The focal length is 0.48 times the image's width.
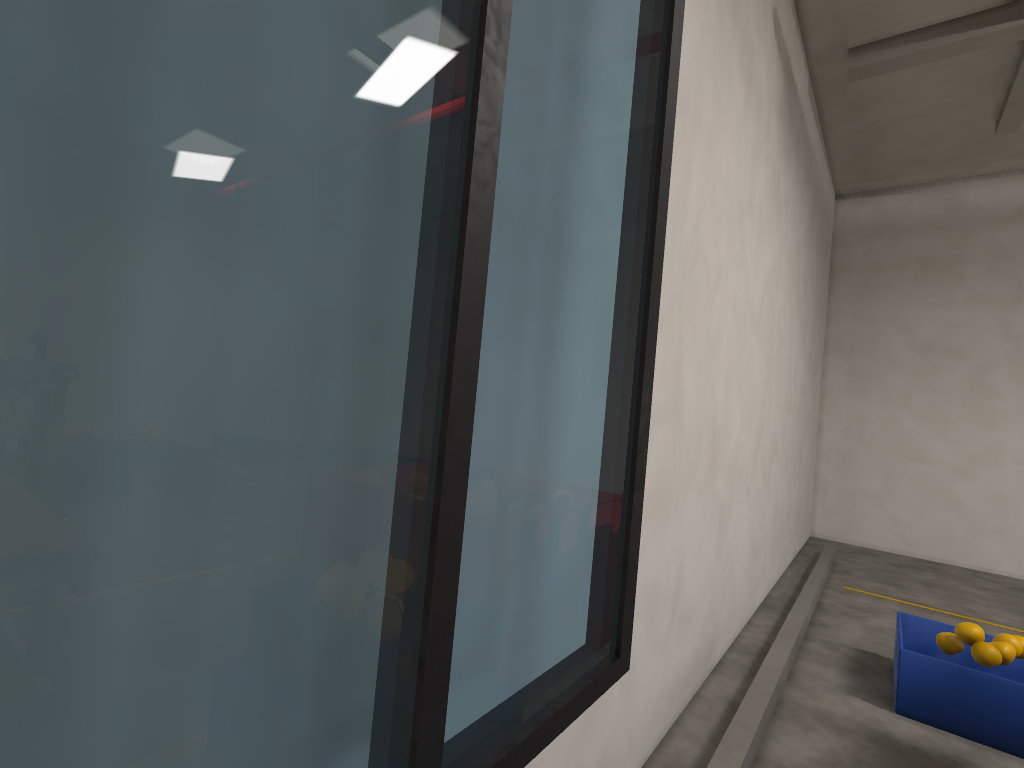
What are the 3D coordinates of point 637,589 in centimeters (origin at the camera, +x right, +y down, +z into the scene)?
(48.1, 78.8, 194.1)

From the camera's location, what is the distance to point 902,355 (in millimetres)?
6294

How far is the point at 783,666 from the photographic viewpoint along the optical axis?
2.808 m

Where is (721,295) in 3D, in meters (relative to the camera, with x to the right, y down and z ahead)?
(1.096, -0.463, 2.648)

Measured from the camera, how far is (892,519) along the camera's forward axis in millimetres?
6229

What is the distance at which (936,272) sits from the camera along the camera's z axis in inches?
242.54

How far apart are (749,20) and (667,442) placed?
95.88 inches

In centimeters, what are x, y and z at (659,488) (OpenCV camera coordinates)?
(60.4, 42.8, 207.1)

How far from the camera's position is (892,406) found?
631.4cm

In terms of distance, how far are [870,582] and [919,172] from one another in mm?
4815

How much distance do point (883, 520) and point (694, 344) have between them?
577.3 centimetres

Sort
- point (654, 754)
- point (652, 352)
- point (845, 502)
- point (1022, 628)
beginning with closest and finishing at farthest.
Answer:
point (652, 352), point (654, 754), point (1022, 628), point (845, 502)

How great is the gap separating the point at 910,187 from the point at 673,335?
650.9cm

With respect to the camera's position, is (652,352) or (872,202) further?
(872,202)

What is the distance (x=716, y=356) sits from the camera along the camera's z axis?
2637 mm

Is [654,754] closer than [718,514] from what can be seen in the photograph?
Yes

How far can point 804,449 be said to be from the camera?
5.757 meters

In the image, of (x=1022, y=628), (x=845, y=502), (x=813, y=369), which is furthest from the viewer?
(x=845, y=502)

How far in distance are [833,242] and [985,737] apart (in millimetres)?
6039

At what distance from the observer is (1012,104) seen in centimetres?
447.1

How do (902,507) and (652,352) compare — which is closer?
(652,352)

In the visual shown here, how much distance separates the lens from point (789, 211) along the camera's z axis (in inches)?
162.23

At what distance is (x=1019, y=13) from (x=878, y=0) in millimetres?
939
